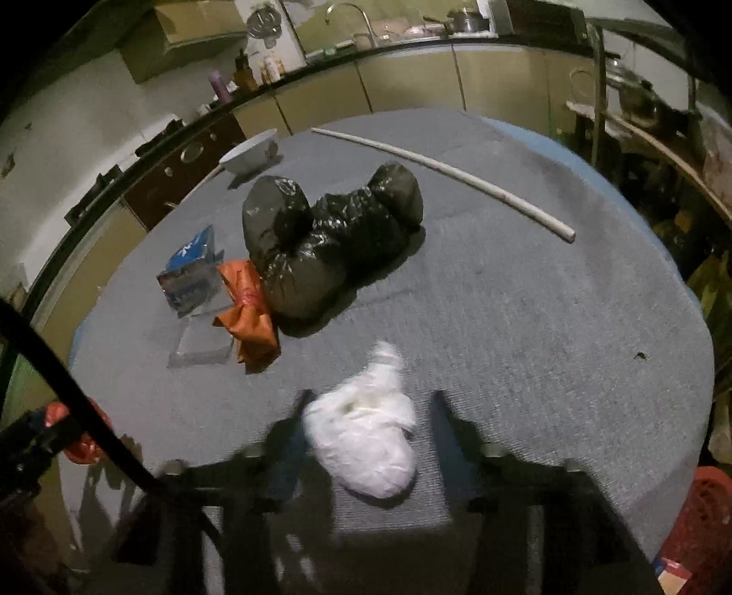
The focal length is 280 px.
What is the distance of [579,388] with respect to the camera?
0.11 metres

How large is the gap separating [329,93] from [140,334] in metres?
1.29

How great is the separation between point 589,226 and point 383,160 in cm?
23.8

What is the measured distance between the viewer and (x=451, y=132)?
1.012 ft

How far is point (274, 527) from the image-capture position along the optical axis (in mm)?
109

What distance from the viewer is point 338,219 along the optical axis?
0.522 ft

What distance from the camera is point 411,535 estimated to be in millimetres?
95

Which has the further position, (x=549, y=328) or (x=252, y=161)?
(x=252, y=161)

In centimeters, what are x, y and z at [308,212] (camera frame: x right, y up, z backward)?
(-3.6, 6.5, -15.6)

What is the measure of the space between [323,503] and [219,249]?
0.29 metres

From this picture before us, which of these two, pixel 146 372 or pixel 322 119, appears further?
pixel 322 119

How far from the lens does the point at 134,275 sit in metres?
0.37

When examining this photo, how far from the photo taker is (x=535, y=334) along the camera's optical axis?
12.9 centimetres

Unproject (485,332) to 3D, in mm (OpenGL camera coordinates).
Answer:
(61, -6, -140)

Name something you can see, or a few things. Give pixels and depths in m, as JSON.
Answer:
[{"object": "crumpled white plastic bag", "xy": [366, 449], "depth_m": 0.097}, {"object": "orange wrapper", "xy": [250, 316], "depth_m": 0.158}, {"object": "knotted black plastic bag", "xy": [320, 242], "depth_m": 0.156}]

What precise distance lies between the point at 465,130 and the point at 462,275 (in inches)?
11.06

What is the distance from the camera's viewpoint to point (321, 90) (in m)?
0.96

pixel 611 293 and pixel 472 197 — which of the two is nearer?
pixel 611 293
